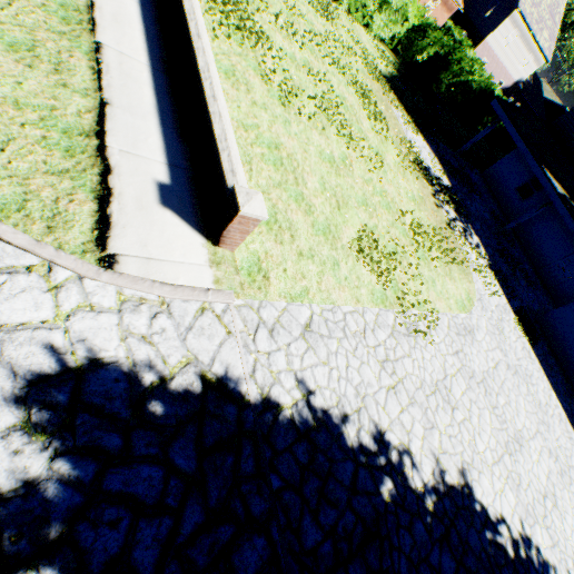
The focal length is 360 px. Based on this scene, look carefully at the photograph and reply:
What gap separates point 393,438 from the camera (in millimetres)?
5783

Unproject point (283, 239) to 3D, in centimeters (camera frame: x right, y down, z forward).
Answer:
(-5, -84, 660)

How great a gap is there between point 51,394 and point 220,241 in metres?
2.81

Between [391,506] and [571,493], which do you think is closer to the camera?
[391,506]

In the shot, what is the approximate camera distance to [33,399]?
3.27m

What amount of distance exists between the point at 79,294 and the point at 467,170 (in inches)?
816

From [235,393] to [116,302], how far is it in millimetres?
1755

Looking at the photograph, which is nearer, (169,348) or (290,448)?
(169,348)

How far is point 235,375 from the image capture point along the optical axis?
4.61 m

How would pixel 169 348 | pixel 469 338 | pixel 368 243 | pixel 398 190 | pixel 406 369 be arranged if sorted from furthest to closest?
pixel 398 190 > pixel 469 338 > pixel 368 243 > pixel 406 369 > pixel 169 348

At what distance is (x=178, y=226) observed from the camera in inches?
203

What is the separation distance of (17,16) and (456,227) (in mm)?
12831

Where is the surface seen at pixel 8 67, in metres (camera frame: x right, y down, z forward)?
(-3.41, -2.68, 4.80)

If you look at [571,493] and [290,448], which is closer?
[290,448]

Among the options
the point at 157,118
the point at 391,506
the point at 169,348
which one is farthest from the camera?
the point at 157,118

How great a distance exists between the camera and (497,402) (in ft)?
28.6

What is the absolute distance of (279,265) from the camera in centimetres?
620

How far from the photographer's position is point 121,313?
162 inches

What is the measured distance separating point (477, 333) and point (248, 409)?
26.9ft

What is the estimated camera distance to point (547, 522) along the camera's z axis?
7.44 metres

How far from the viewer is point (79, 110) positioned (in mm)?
5125

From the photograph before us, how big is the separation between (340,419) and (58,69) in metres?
6.35

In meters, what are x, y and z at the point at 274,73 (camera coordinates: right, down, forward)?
(-0.30, -5.55, 9.72)
